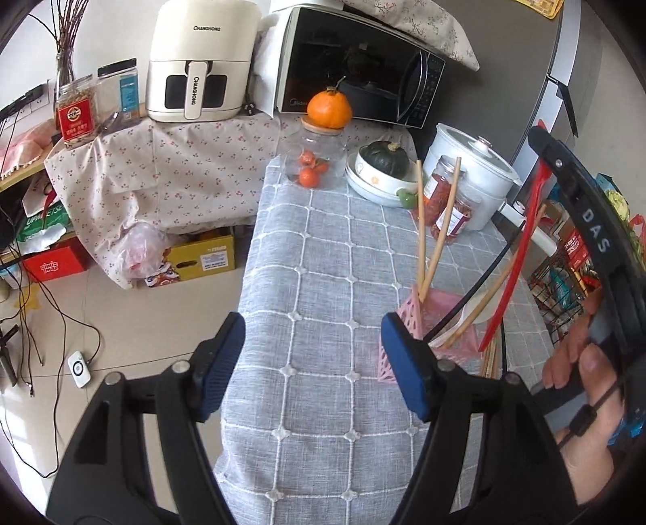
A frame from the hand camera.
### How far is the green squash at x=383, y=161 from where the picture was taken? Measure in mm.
about 449 millimeters

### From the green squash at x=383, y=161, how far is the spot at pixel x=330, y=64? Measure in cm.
about 24 centimeters

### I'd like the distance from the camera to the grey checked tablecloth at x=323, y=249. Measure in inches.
about 15 inches

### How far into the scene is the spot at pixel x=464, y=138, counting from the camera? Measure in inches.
about 19 inches

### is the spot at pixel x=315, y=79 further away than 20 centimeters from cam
yep

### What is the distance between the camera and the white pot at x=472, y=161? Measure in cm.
about 39 centimeters

